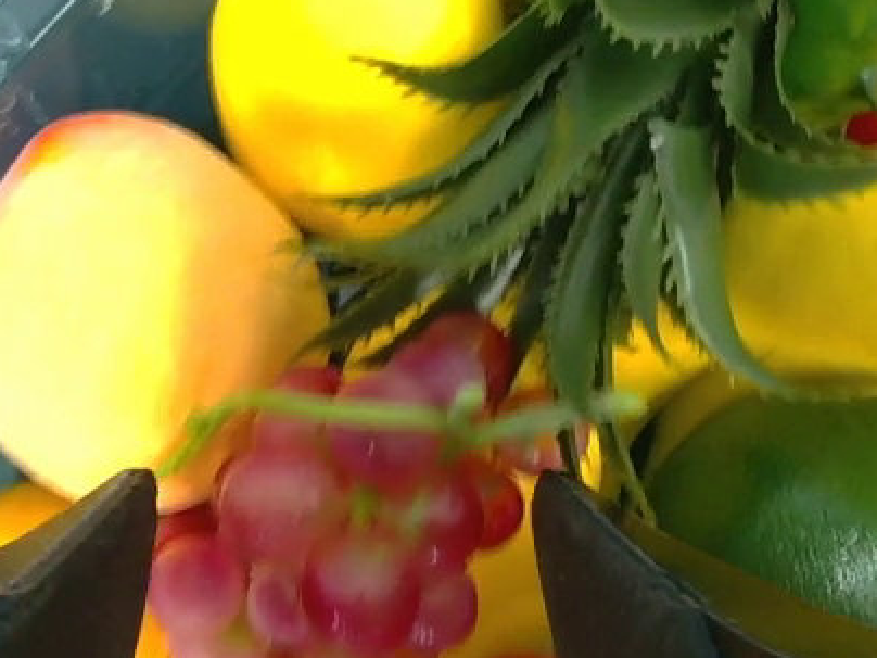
Question: Which side of the yellow lemon @ [344, 35], left or right as the camera sees it, would you poke so that it slides closer to the peach-coloured fruit @ [116, 296]?
Answer: right

Question: With y pointing up, when moving the mouse from the peach-coloured fruit @ [116, 296] to the yellow lemon @ [344, 35], is the vertical offset negative or positive?
Answer: positive

Question: If a robot used the peach-coloured fruit @ [116, 296]'s position as its estimate of where the yellow lemon @ [344, 35] is, which way would that estimate be off in the image, right or left?
Answer: left

Question: If you scatter-plot the objects' pixel coordinates on matplotlib's default y-up axes without inverting them, which of the peach-coloured fruit @ [116, 296] or the yellow lemon @ [344, 35] is plotted lower?
Answer: the yellow lemon

